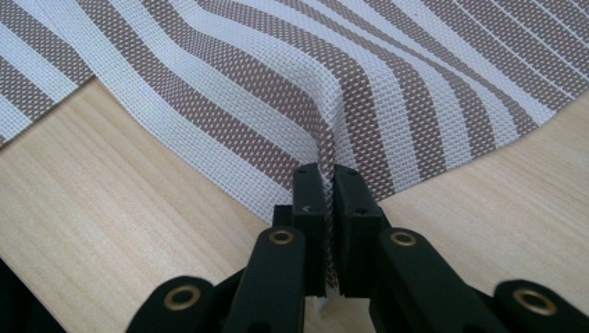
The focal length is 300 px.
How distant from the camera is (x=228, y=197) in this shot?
11.5 cm

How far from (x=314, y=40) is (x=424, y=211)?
7.4 centimetres

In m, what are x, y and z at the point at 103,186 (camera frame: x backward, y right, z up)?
(-0.116, -0.074, -0.008)

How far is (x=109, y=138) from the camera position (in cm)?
12.4

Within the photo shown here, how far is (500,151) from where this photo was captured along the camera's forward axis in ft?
0.380

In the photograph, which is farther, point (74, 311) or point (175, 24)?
point (175, 24)

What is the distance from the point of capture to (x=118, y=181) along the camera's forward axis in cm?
11.7

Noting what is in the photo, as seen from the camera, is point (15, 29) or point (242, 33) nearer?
point (242, 33)

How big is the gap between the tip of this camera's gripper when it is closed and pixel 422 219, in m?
0.042

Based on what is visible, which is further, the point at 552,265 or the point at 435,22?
the point at 435,22

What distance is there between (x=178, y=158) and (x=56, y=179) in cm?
4.8

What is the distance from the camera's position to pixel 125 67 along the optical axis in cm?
12.7

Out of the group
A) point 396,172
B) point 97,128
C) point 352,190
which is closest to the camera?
point 352,190

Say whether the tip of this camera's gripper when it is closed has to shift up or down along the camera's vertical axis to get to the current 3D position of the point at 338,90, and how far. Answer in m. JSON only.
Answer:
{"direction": "up", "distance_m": 0.030}

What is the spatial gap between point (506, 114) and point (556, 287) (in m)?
0.063

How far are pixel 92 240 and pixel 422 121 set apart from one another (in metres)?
0.123

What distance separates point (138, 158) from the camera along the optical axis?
121 millimetres

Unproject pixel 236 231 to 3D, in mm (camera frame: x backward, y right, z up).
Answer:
(-110, -21, -24)

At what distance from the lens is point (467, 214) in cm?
11.4

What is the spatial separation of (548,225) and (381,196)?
2.70 inches

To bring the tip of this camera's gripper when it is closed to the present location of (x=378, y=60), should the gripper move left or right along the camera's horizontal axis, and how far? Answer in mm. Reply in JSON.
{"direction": "right", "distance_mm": 19}

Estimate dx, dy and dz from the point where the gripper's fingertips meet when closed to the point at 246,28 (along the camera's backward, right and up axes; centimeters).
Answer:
(-0.3, -2.7, 5.9)

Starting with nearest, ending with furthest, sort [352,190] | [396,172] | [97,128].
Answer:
[352,190] → [396,172] → [97,128]

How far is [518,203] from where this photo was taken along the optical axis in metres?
0.116

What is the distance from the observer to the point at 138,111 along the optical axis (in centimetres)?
12.7

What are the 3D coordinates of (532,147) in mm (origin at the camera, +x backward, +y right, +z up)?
(-124, 99, 8)

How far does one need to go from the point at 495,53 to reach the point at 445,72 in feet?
0.128
